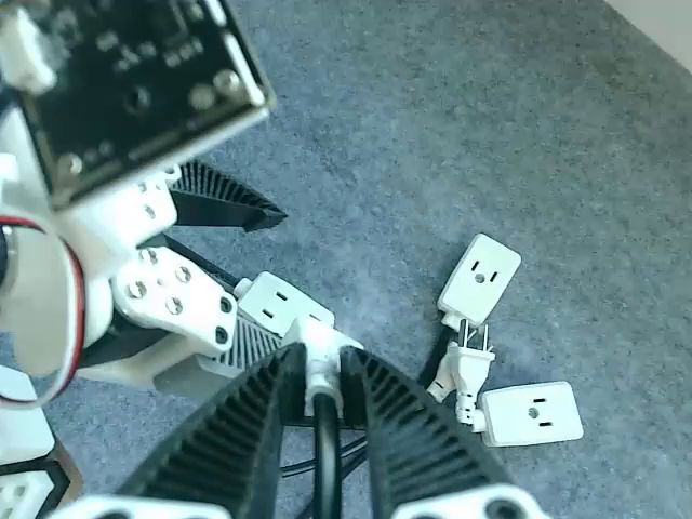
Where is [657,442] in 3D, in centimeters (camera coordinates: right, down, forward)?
(16.8, 10.2, 27.4)

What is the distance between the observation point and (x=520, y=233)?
1.026ft

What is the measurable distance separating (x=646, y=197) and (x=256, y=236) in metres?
0.263

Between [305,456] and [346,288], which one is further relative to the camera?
[346,288]

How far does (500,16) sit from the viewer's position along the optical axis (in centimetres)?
38.2

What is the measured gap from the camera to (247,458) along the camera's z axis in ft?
0.283

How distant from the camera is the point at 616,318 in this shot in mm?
299

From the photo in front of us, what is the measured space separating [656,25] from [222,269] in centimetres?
39.1

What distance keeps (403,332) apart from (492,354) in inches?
1.99

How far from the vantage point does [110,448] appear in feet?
0.792

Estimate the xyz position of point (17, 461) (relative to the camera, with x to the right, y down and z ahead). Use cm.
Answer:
(-15.3, 9.0, 21.8)

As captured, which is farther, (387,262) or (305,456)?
(387,262)

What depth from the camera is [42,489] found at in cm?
22.2

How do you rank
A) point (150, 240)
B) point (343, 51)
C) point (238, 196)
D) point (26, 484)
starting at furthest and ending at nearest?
point (343, 51) > point (26, 484) > point (238, 196) > point (150, 240)

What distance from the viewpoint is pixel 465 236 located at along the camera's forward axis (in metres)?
0.307

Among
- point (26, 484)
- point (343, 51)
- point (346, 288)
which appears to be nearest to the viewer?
point (26, 484)

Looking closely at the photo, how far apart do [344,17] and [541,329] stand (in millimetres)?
261

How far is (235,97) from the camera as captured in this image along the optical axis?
3.49 inches

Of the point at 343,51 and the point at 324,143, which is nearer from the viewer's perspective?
the point at 324,143

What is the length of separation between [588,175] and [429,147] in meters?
0.112

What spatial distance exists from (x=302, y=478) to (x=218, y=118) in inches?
8.16

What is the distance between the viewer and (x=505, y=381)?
0.905 ft

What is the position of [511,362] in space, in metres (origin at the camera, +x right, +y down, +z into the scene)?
(0.088, 0.059, 0.280)
